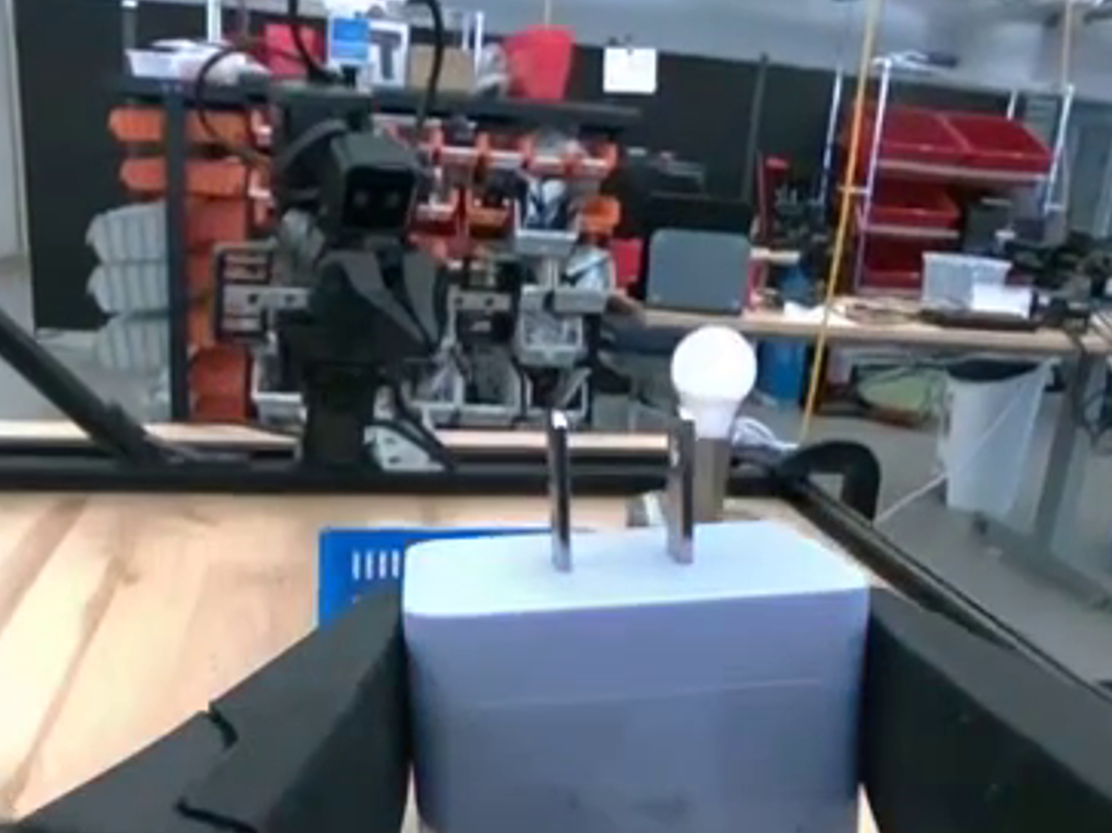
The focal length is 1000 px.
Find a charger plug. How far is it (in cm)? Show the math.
Position in the image: (638, 730)
Edge pixels: (415, 762), (856, 762)
Apparent size = 856 − 415 = 441 px
True size ≈ 4.3 cm
Depth = focal length × true size ÷ apparent size = 1000 × 4.3 ÷ 441 = 9.8 cm
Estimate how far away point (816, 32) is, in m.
4.561
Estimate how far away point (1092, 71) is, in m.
4.612
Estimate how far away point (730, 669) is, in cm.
9.3
